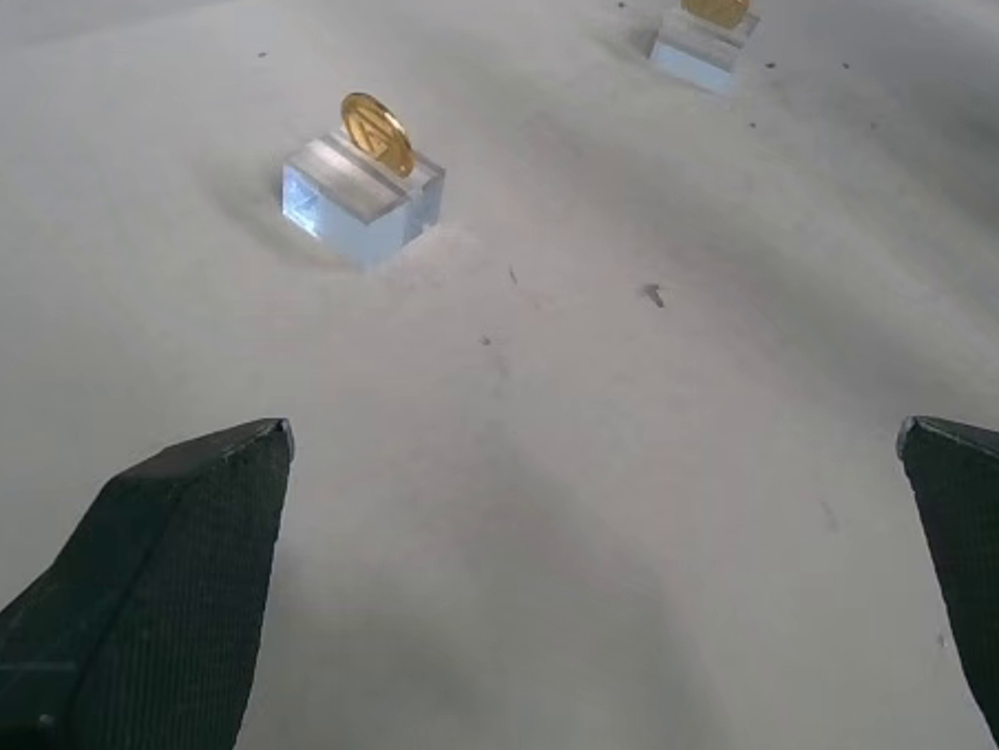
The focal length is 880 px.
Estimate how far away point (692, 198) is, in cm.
26.1
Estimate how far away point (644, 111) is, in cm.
28.5
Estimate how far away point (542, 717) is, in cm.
15.0
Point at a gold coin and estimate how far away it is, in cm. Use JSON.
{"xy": [372, 125], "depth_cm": 21.6}
